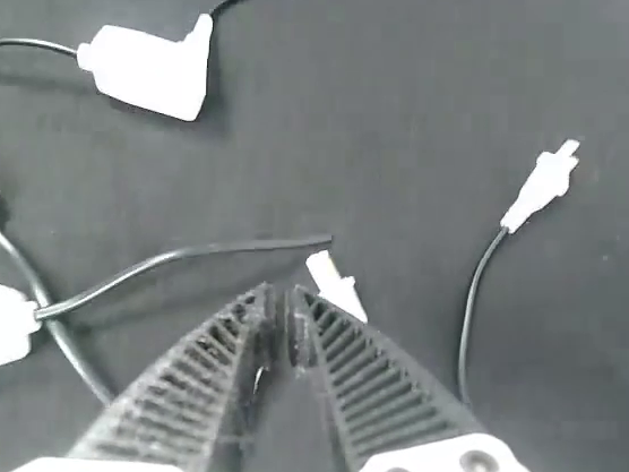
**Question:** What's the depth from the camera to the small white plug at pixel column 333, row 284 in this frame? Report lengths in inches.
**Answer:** 9.0

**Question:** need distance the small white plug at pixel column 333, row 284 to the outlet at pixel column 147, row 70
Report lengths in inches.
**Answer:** 5.0

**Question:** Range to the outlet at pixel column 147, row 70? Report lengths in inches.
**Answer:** 9.2

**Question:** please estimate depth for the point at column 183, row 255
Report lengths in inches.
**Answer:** 9.0

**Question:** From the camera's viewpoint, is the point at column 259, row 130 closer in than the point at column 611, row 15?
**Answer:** yes

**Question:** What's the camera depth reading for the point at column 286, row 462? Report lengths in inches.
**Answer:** 8.1

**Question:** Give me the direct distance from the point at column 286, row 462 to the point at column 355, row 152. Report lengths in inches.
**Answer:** 5.6

